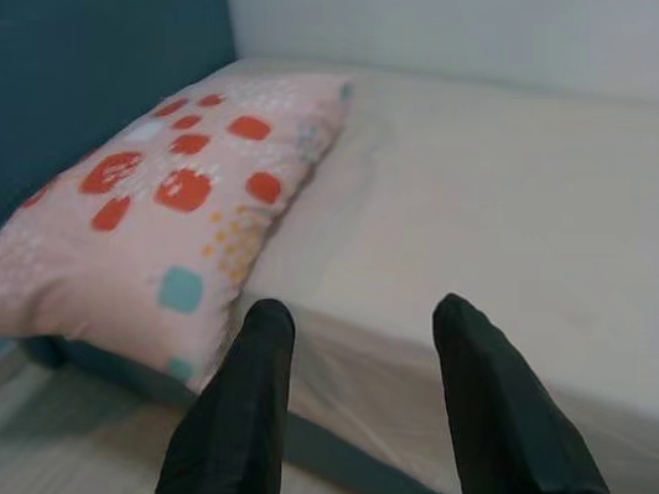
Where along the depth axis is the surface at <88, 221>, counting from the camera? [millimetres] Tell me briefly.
Estimated at 629 mm.

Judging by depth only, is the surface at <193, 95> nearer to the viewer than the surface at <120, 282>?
no

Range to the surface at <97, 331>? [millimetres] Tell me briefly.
Its depth is about 596 mm.

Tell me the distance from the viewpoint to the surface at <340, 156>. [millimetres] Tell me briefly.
It's about 949 mm away.

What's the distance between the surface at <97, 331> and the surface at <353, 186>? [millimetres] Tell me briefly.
approx 467 mm

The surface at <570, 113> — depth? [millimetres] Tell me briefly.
Roughly 1076 mm.

